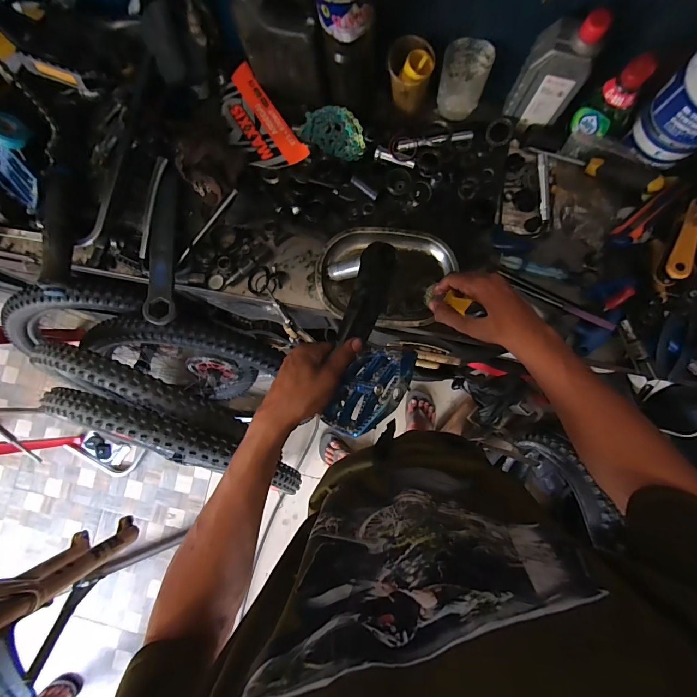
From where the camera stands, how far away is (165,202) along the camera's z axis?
578mm

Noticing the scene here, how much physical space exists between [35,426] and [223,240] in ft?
4.970

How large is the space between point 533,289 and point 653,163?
25.5cm

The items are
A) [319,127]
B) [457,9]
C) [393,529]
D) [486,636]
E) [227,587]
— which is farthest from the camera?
[319,127]

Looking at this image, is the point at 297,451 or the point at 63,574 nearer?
the point at 63,574

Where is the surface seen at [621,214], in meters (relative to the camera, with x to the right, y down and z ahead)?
(0.443, -0.217, 0.579)

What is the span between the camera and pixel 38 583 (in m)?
0.727

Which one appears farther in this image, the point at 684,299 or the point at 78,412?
the point at 78,412

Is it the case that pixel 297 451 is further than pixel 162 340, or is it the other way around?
pixel 297 451

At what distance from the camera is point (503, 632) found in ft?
0.604

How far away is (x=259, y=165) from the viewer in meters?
0.612

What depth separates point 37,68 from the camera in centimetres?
39.2

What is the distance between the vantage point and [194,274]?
596 millimetres

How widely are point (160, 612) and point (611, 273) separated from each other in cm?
72.3

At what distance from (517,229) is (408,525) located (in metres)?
0.505

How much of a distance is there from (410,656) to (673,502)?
10.78 inches

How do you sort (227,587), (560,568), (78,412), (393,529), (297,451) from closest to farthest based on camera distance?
(560,568), (393,529), (227,587), (78,412), (297,451)

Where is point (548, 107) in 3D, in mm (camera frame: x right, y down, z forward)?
(300, -362, 535)

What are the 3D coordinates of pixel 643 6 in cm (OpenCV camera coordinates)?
(36.4, -42.2, 44.0)

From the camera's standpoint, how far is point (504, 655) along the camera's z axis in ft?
0.566

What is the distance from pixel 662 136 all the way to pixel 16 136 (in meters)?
0.870

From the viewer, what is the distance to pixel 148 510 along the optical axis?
1418 millimetres

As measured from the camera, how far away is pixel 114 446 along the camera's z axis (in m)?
1.429
